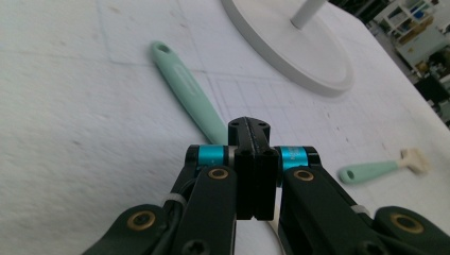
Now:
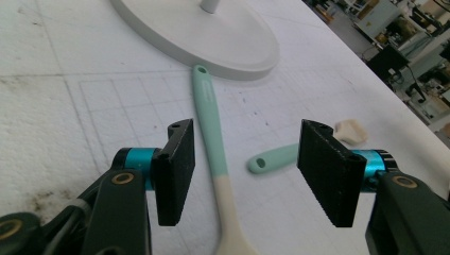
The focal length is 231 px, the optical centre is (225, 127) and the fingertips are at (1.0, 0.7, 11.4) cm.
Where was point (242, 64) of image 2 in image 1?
[327, 81]
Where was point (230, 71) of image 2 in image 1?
[319, 86]
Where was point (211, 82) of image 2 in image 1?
[303, 94]
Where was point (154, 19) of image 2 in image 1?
[262, 31]
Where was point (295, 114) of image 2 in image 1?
[367, 134]
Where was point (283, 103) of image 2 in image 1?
[358, 123]
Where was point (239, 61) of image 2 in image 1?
[325, 77]
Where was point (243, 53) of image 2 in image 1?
[327, 71]
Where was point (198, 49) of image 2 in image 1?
[295, 62]
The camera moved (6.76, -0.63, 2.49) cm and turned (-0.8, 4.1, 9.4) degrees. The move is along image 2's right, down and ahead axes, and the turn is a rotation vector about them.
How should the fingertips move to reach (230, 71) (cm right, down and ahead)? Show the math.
Match in image 1: (319, 86)
Lens distortion: small
Corrected for the turn = (319, 86) rotated by (0.8, -4.1, -9.4) degrees = (293, 71)
Parallax in x = 293 - 230 = 63 px
Pixels from centre = 293 - 225 = 68 px
Depth = (focal length · move right - pixels from centre · move ahead) / parallax = (231 · 6.76 - 68 · 2.49) / 63 = (1561.56 - 169.32) / 63 = 1392.24 / 63 = 22.1 cm
Right of the camera = (x - centre x) · depth / focal length = (230 - 225) · 22.1 / 231 = 0.5 cm
Down from the camera = (y - centre y) · depth / focal length = (71 - 127) · 22.1 / 231 = -5.4 cm
Offset = (right, down, depth) - fingertips = (0.5, -5.4, 22.1) - (1.0, 0.7, 11.4) = (-0.5, -6.1, 10.7) cm
Is that point where the fingertips would close? no
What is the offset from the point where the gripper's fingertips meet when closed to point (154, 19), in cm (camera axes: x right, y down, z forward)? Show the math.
Match in image 1: (262, 31)
Lens distortion: small
Corrected for the turn = (262, 31) rotated by (0.8, -4.1, -9.4) degrees = (229, 24)
Parallax in x = 229 - 154 = 75 px
Pixels from centre = 229 - 225 = 4 px
Depth = (focal length · move right - pixels from centre · move ahead) / parallax = (231 · 6.76 - 4 · 2.49) / 75 = (1561.56 - 9.96) / 75 = 1551.6 / 75 = 20.7 cm
Right of the camera = (x - centre x) · depth / focal length = (154 - 225) · 20.7 / 231 = -6.4 cm
Down from the camera = (y - centre y) · depth / focal length = (19 - 127) · 20.7 / 231 = -9.7 cm
Offset = (right, down, depth) - fingertips = (-6.4, -9.7, 20.7) - (1.0, 0.7, 11.4) = (-7.4, -10.4, 9.3) cm
Is that point where the fingertips would close? no
